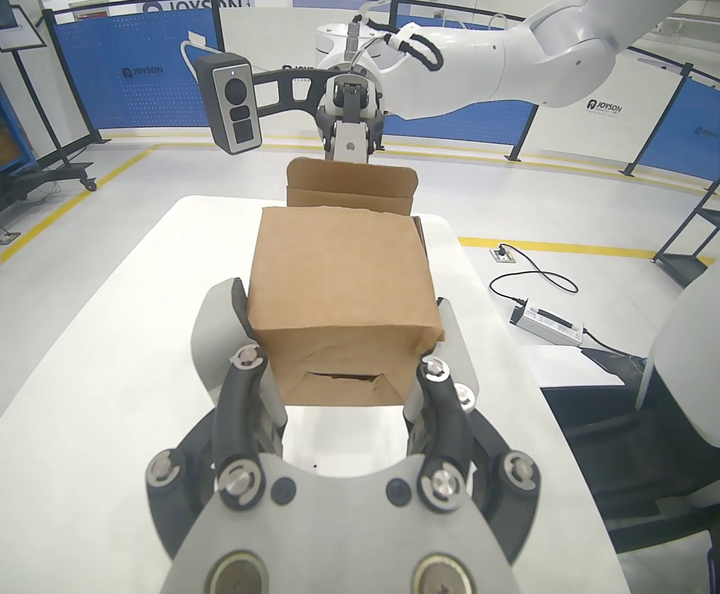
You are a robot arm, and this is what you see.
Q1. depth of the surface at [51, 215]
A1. About 162.1 centimetres.

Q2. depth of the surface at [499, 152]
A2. About 281.3 centimetres.

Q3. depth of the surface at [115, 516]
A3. About 19.9 centimetres.

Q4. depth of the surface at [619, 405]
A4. About 57.7 centimetres.

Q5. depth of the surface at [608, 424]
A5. About 55.5 centimetres.

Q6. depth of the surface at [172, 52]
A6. About 215.9 centimetres.

